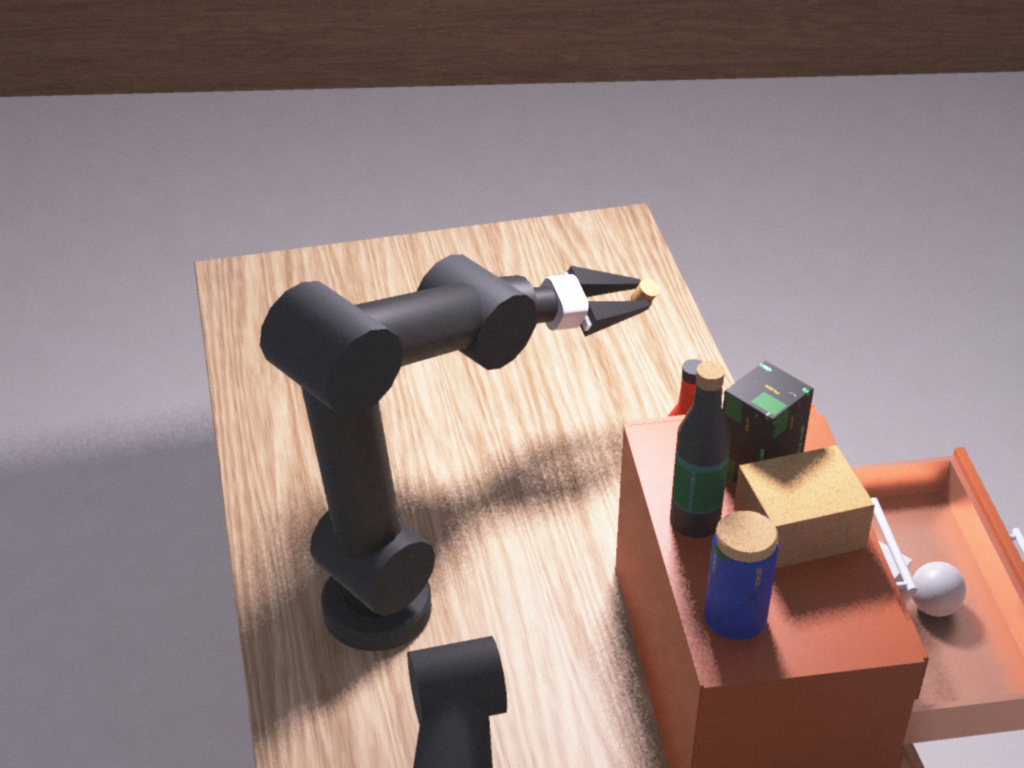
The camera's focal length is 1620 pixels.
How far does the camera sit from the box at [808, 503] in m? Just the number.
1.8
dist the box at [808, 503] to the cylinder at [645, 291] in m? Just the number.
0.5
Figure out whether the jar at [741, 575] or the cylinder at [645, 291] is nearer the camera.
jar
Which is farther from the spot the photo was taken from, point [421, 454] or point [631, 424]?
point [421, 454]
